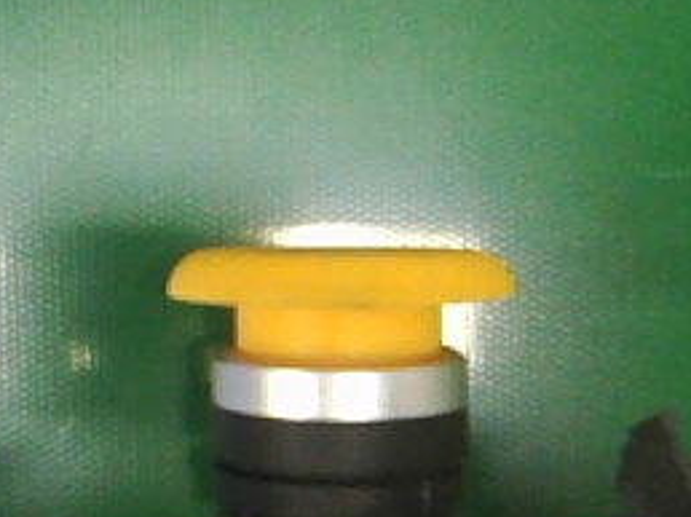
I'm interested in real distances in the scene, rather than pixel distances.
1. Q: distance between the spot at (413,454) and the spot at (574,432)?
3.7cm.
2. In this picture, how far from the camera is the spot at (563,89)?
16.5cm.
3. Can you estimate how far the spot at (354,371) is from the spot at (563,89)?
5.2cm.
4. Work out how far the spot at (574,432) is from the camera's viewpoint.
16.5cm.
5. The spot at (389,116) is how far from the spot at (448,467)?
4.7cm.
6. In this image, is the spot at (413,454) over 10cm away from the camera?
Yes.
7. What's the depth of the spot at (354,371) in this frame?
13.4cm.
